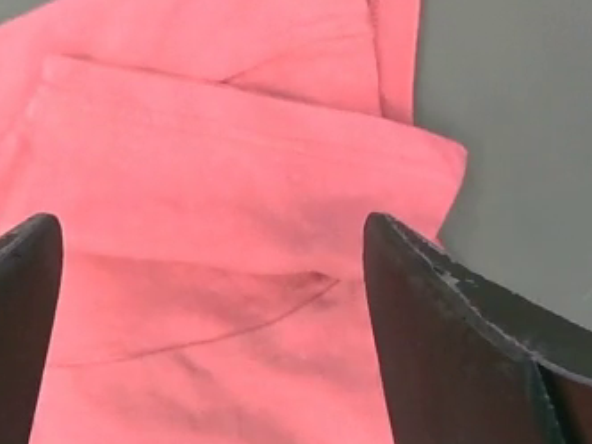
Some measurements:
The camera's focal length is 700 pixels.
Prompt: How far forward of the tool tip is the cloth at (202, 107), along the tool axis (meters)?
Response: 0.126 m

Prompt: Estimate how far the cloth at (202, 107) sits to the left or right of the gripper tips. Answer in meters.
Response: 0.007 m left

